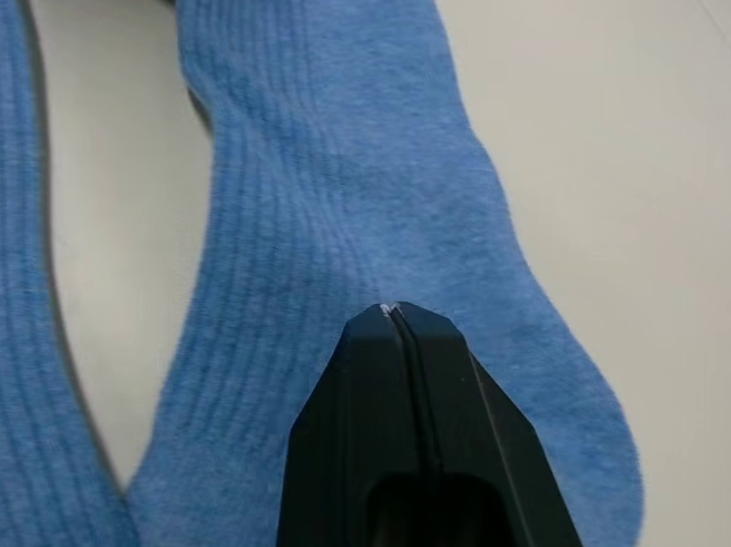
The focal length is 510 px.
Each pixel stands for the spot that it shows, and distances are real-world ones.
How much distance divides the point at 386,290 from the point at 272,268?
24 millimetres

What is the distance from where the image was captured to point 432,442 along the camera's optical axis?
0.060 m

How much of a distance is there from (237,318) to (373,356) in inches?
1.30

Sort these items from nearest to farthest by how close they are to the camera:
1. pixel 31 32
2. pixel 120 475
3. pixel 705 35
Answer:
pixel 120 475 < pixel 31 32 < pixel 705 35

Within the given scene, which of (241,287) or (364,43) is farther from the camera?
(364,43)

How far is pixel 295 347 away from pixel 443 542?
0.045m

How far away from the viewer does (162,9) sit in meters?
0.137

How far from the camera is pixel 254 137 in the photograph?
0.112 metres

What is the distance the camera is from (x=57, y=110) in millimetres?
116

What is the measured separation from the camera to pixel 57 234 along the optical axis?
0.344 ft

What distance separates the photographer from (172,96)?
0.127m

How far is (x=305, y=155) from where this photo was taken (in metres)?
0.115

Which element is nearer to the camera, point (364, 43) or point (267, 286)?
point (267, 286)

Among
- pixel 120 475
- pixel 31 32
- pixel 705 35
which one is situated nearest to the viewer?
pixel 120 475

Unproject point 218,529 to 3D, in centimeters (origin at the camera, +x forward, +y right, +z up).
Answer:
(7.8, -2.3, -4.0)

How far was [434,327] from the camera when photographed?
0.078 meters

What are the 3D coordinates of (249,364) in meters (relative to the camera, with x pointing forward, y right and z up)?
(0.091, -0.021, -0.016)

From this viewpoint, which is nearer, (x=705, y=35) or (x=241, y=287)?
(x=241, y=287)

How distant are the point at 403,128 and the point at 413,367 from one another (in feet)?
0.252

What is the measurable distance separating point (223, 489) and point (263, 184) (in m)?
0.059

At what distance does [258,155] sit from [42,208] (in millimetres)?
46

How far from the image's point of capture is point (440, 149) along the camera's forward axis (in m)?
0.128

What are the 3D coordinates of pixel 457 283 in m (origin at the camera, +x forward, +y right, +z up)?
(0.113, 0.020, -0.002)
